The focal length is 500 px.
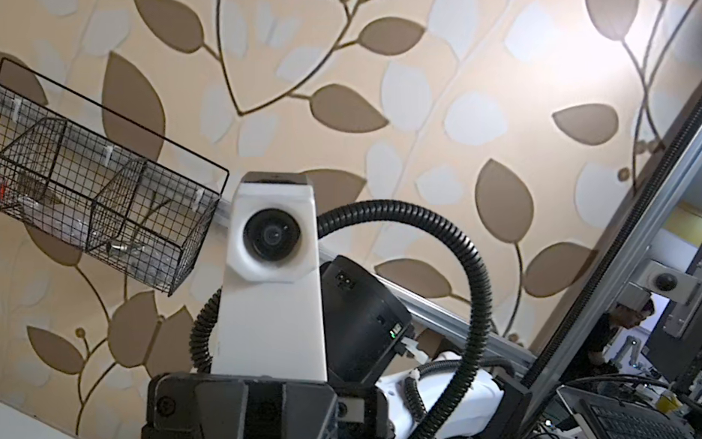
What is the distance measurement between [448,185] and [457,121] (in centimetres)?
8.0

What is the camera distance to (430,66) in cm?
73.8

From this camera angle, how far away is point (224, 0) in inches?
27.68

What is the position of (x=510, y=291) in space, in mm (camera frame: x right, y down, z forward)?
(223, 104, 787)

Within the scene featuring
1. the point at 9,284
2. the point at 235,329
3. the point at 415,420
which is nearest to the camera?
the point at 235,329

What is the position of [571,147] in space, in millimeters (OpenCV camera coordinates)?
(285, -82, 771)

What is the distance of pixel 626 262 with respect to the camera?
76.3 cm

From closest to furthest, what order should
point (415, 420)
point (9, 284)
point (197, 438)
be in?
point (197, 438), point (415, 420), point (9, 284)

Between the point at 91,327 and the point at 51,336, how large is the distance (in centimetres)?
7.3

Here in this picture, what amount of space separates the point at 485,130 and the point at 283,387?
641 millimetres

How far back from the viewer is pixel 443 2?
731 millimetres

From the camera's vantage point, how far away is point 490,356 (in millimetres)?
780

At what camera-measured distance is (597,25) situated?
75.6 cm

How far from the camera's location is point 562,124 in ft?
2.51

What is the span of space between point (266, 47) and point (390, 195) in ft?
0.84

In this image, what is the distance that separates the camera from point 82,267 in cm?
73.0

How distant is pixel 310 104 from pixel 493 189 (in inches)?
10.92

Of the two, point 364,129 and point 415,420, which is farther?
point 364,129

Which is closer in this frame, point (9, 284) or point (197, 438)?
point (197, 438)

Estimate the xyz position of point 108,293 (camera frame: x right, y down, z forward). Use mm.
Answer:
(-388, 109, 739)

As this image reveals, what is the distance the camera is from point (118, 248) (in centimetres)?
60.9

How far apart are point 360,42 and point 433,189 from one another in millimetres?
211
